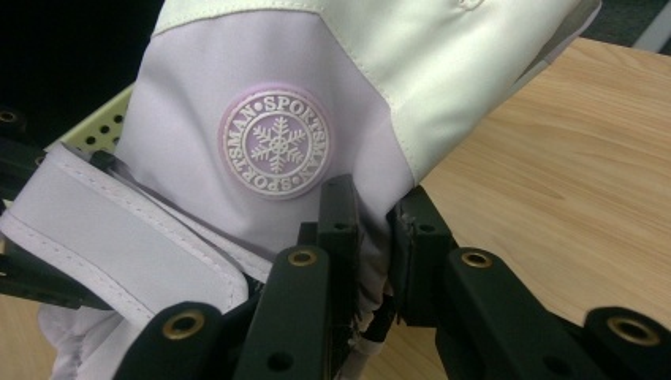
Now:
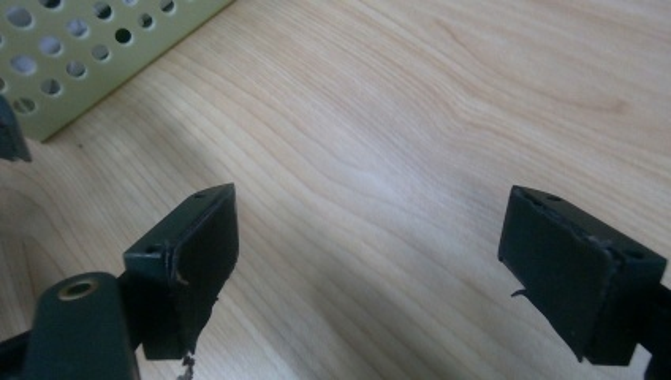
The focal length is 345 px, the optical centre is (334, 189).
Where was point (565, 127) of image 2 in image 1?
hidden
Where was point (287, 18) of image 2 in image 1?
hidden
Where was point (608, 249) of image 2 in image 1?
on the gripper
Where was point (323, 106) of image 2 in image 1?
hidden
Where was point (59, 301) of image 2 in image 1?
on the gripper
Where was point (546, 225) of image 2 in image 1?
on the gripper
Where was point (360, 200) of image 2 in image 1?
out of view
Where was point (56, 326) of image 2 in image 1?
on the gripper
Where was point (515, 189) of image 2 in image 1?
on the gripper
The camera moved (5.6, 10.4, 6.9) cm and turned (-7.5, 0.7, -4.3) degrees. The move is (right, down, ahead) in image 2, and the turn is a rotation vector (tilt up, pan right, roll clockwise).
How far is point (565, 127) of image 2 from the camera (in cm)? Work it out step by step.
In image 1: hidden, so can't triangulate
Depth by eye ~ 14.7 cm
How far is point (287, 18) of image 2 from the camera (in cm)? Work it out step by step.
In image 1: hidden, so can't triangulate
Depth by eye ~ 20.8 cm
